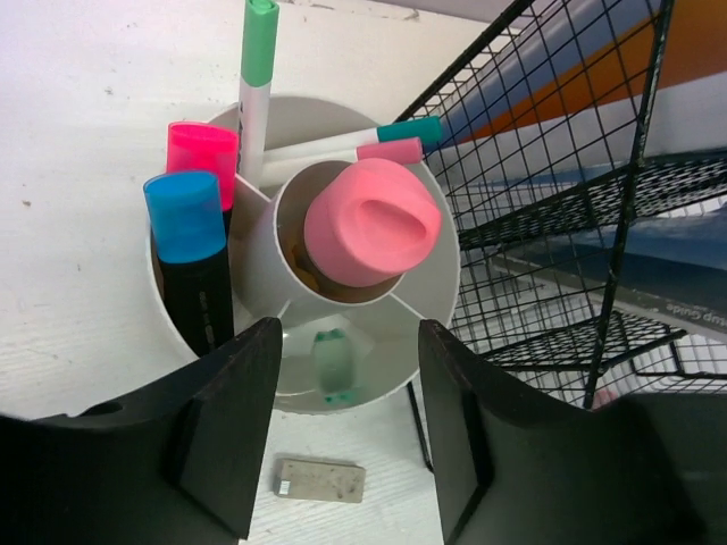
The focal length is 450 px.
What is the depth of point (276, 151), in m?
0.225
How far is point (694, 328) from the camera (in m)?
0.199
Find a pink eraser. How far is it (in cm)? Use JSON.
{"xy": [372, 227], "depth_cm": 14.4}
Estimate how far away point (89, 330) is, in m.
0.234
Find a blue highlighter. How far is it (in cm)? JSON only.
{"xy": [183, 199], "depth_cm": 15.9}
